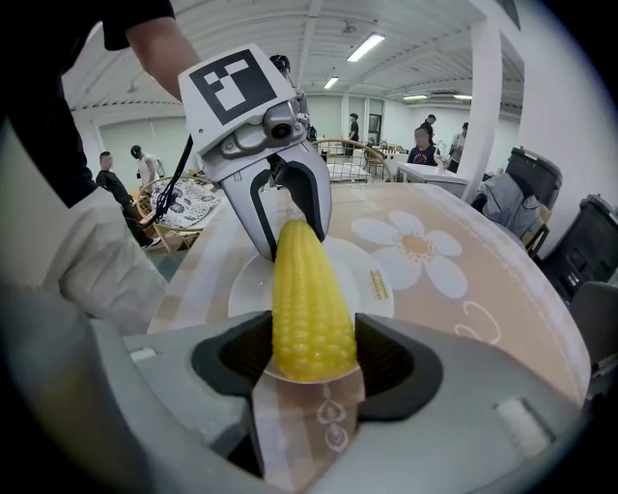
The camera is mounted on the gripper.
Using depth, how far is point (213, 205) from point (395, 322)? Answer: roughly 97.4 cm
closer one? point (231, 181) / point (224, 263) Answer: point (231, 181)
How far would I have to move to get from point (295, 214) to point (231, 181) in a straight line? Answer: roughly 15.1 cm
Point (405, 157) — depth? Answer: roughly 344.2 cm
how far away is point (395, 322) from the camera in this shot Answer: roughly 6.4 cm
need distance point (405, 157) to point (319, 158) Answer: roughly 482.1 cm
